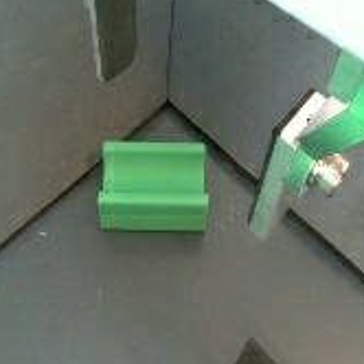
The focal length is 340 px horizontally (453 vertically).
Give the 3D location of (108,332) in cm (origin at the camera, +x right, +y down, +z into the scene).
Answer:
(-6.1, 9.4, 28.1)

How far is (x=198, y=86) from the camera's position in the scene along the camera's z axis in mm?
393

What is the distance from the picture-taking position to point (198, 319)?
29.2 cm

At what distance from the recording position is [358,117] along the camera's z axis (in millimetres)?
100

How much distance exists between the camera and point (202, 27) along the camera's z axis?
394 mm

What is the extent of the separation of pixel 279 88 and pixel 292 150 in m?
0.254

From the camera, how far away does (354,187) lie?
319 mm

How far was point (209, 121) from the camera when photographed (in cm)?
38.5

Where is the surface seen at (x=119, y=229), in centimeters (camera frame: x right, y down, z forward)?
(-6.1, 3.4, 32.9)

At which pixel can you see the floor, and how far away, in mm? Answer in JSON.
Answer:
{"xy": [84, 334], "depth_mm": 278}

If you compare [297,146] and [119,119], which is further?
[119,119]

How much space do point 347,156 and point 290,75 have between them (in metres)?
0.080

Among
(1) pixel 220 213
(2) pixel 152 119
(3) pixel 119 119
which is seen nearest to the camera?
(1) pixel 220 213

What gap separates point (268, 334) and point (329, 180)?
20.1 centimetres

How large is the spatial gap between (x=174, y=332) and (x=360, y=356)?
0.502ft

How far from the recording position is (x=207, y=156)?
38.3 centimetres

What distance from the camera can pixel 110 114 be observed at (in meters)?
0.369

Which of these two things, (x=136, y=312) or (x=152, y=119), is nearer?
(x=136, y=312)
